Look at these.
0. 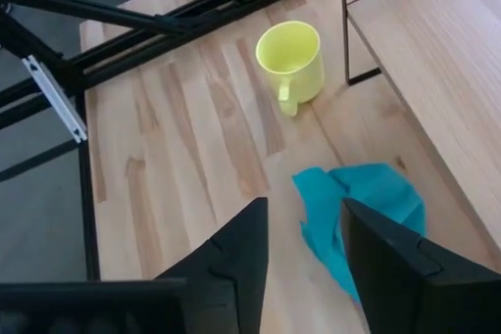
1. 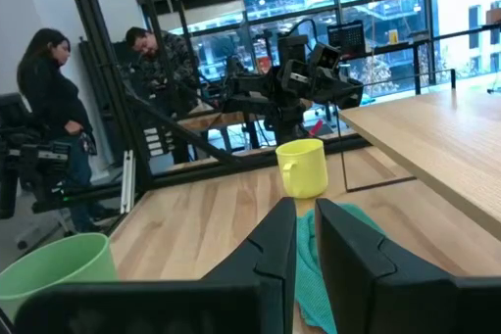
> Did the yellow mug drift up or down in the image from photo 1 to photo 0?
up
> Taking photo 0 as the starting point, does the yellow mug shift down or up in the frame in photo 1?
down
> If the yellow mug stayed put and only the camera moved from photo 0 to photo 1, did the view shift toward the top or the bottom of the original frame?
the top
